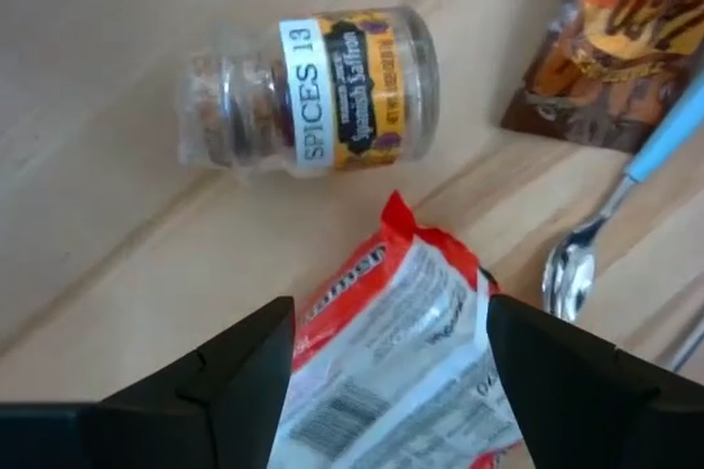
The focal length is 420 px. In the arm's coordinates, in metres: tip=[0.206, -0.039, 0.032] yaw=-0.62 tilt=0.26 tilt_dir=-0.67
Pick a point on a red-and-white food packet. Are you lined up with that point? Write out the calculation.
Red-and-white food packet: pixel (391, 352)
Going straight down, the gripper lands at: (371, 277)
Gap right in the image: about 0.006 m
Gap up in the image: about -0.025 m
Image right, in the arm's axes = (cos(yaw), sin(yaw)) = (cos(-0.62), sin(-0.62)) = (0.814, -0.581)
Image up, in the arm's axes = (-sin(yaw), cos(yaw)) = (0.581, 0.814)
Move = gap right * image right + gap up * image up = 0.006 * (0.814, -0.581) + (-0.025) * (0.581, 0.814) = (-0.010, -0.024) m
New position = tip + move = (0.206, -0.039) + (-0.010, -0.024) = (0.196, -0.063) m
Distance to move = sqrt((-0.010)^2 + (-0.024)^2) = 0.026 m
Lined up (within 0.02 m)? 0.026 >= 0.02, so no
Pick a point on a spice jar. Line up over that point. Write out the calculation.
Spice jar: pixel (314, 89)
Going straight down, the gripper lands at: (371, 277)
Gap right in the image: about -0.017 m
Gap up in the image: about 0.054 m
Image right, in the arm's axes = (cos(yaw), sin(yaw)) = (cos(-0.62), sin(-0.62)) = (0.814, -0.581)
Image up, in the arm's axes = (-sin(yaw), cos(yaw)) = (0.581, 0.814)
Move = gap right * image right + gap up * image up = -0.017 * (0.814, -0.581) + 0.054 * (0.581, 0.814) = (0.018, 0.054) m
New position = tip + move = (0.206, -0.039) + (0.018, 0.054) = (0.224, 0.015) m
Distance to move = sqrt(0.018^2 + 0.054^2) = 0.057 m
Lined up to begin with (within 0.02 m)? 0.057 >= 0.02, so no
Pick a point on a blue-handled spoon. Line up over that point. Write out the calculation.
Blue-handled spoon: pixel (660, 146)
Going straight down, the gripper lands at: (371, 277)
Gap right in the image: about 0.123 m
Gap up in the image: about 0.031 m
Image right, in the arm's axes = (cos(yaw), sin(yaw)) = (cos(-0.62), sin(-0.62)) = (0.814, -0.581)
Image up, in the arm's axes = (-sin(yaw), cos(yaw)) = (0.581, 0.814)
Move = gap right * image right + gap up * image up = 0.123 * (0.814, -0.581) + 0.031 * (0.581, 0.814) = (0.118, -0.046) m
New position = tip + move = (0.206, -0.039) + (0.118, -0.046) = (0.324, -0.085) m
Distance to move = sqrt(0.118^2 + (-0.046)^2) = 0.127 m
Lined up to begin with (within 0.02 m)? 0.127 >= 0.02, so no
